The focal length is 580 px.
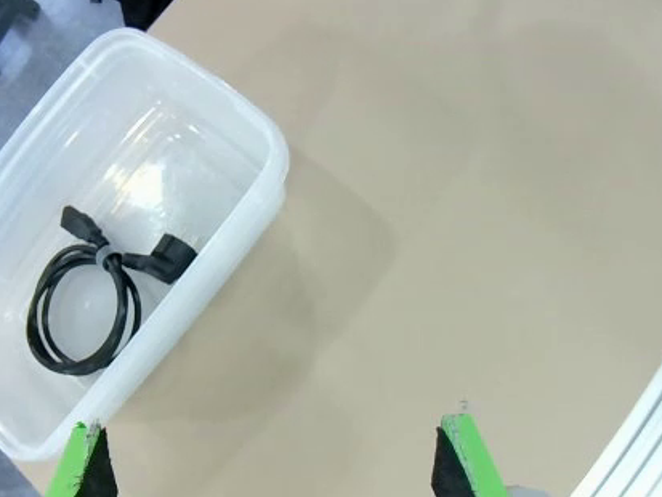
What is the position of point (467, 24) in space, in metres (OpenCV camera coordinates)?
(0.135, -0.217, 0.530)

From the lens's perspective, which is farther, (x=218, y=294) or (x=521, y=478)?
(x=218, y=294)

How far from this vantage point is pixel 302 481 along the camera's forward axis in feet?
1.534

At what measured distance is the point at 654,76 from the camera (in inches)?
19.60

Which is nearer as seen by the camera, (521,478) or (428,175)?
(521,478)

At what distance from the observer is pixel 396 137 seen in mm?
516

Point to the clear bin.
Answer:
(244,218)

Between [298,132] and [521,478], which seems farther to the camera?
[298,132]

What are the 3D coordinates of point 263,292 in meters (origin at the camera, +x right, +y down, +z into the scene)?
(-0.058, 0.038, 0.504)

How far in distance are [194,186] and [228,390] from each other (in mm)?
188

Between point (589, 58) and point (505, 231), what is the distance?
0.199 m

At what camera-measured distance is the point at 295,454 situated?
1.550 ft

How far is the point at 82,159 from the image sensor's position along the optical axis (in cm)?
50.9

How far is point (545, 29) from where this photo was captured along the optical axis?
1.706ft

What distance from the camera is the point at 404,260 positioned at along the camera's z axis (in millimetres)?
494

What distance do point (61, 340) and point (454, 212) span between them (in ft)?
1.247

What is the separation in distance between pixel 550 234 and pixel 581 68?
170 millimetres

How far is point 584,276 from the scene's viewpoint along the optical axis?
1.548 ft
